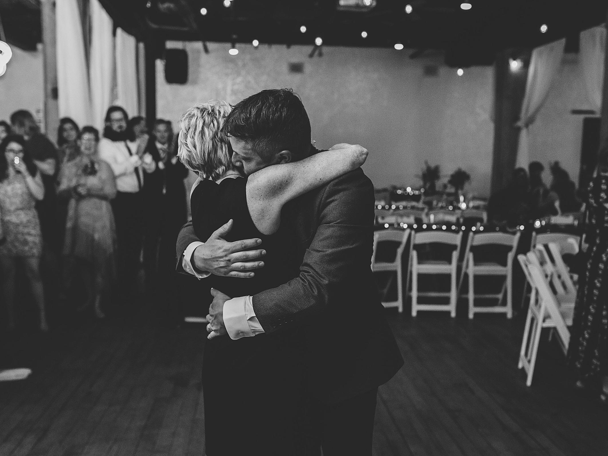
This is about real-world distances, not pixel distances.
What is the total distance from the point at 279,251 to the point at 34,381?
2.95 metres

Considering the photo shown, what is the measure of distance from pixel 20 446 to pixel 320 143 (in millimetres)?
9507

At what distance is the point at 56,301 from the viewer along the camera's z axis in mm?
5714

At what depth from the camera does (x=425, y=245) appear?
244 inches

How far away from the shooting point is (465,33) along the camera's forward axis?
32.7ft

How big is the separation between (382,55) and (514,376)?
891cm

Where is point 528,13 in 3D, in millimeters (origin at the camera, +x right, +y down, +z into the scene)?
(3110, -2974, 8248)

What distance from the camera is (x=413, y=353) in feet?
14.3

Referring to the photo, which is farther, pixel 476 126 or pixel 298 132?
pixel 476 126

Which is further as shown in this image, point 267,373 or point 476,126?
point 476,126

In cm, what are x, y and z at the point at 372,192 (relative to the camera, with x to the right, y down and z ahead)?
(16, -8, 136)

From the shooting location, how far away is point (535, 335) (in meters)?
3.91

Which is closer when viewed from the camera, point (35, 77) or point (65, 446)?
point (65, 446)

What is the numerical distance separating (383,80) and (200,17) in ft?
12.7

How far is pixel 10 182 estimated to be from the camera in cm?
454

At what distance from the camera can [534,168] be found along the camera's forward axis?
8.52m

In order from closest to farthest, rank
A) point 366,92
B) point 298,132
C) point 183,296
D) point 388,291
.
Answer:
point 298,132 < point 183,296 < point 388,291 < point 366,92

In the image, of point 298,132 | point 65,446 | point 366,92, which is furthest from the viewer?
point 366,92

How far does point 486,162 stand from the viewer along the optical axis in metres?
11.9

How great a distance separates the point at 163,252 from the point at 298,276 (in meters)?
3.53

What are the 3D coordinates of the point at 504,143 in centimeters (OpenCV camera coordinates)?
(364, -153, 1078)

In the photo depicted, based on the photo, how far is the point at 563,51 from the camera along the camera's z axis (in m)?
10.4

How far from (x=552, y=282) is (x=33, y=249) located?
419 centimetres
